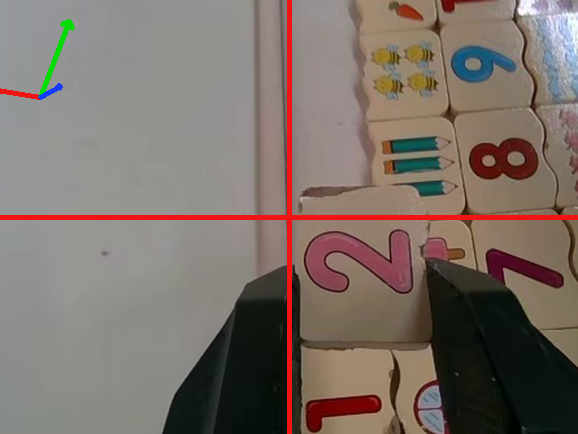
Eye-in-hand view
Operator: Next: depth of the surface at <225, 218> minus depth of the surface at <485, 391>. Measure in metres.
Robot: 0.102
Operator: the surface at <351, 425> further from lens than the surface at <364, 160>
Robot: no
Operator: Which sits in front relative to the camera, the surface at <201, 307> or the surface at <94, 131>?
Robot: surface at <201, 307>
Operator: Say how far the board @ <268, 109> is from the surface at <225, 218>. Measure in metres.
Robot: 0.042
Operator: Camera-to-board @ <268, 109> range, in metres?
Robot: 0.180
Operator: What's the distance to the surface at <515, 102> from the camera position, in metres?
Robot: 0.167
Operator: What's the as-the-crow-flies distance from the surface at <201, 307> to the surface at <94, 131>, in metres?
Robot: 0.078
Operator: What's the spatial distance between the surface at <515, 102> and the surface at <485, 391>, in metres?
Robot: 0.127
